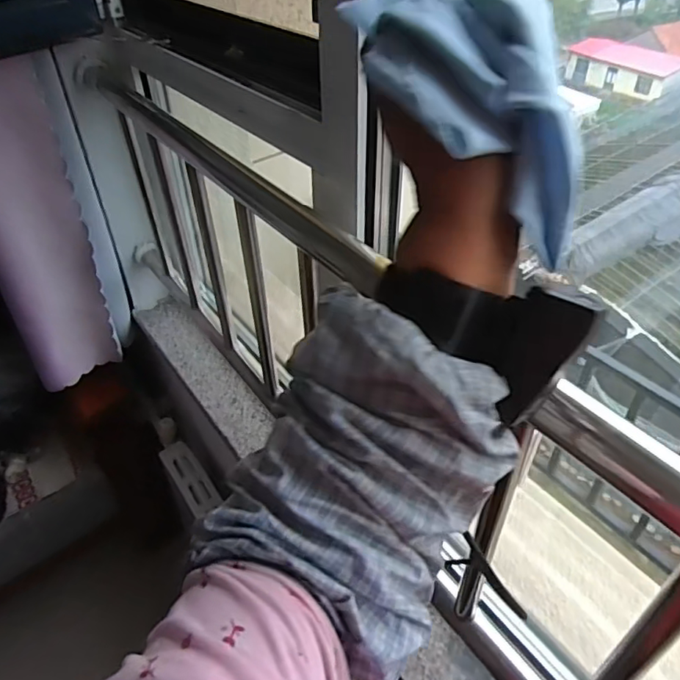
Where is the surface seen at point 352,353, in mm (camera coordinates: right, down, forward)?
(6, 6, 256)

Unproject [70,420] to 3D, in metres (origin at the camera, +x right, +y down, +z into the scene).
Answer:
(-0.550, 0.163, 1.092)

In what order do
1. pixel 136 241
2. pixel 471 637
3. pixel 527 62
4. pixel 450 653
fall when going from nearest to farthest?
1. pixel 527 62
2. pixel 471 637
3. pixel 450 653
4. pixel 136 241

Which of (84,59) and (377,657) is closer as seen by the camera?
(377,657)

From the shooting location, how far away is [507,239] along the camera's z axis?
268mm

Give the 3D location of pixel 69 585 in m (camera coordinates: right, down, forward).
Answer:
(-0.629, 0.567, 1.272)

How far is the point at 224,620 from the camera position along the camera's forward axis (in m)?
0.226

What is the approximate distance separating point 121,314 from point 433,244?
0.940m

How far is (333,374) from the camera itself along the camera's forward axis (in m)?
0.262

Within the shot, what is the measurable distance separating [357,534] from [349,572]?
1.7cm

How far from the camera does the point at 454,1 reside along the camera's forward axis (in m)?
0.264

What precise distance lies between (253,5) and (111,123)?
0.441 m

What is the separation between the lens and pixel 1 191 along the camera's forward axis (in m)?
0.777

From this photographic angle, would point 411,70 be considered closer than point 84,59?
Yes

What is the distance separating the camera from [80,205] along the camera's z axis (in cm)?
87.9

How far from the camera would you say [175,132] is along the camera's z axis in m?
0.657

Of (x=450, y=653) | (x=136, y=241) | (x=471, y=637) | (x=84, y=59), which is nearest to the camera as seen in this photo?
(x=471, y=637)

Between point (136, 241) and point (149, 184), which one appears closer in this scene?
point (149, 184)

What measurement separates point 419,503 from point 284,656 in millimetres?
89

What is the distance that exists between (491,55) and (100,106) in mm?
819

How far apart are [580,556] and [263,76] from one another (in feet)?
2.059

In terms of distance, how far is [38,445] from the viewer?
3.667 feet

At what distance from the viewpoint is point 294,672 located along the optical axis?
21.9 cm
